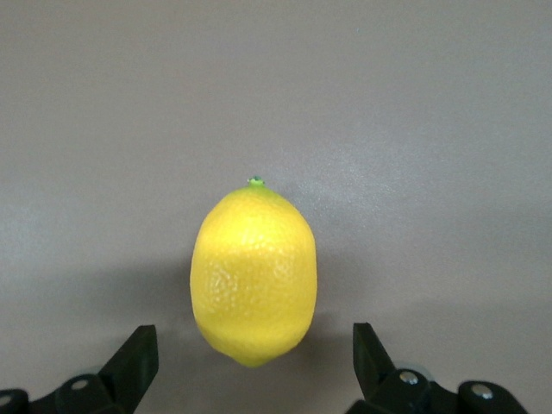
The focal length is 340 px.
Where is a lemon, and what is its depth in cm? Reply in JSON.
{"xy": [254, 259], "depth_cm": 14.0}
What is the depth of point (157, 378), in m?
0.193
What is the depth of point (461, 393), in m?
0.098
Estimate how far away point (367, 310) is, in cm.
19.4
